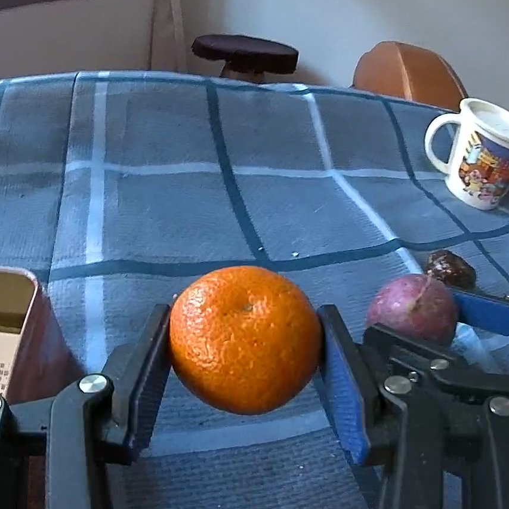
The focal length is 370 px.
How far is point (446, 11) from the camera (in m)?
1.824
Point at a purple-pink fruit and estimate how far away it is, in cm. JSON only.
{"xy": [415, 304], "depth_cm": 15.1}
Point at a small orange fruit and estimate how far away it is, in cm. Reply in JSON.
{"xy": [246, 339], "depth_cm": 9.3}
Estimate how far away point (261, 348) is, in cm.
9.1
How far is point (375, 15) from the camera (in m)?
1.997
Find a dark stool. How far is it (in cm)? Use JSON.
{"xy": [249, 59], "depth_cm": 188.3}
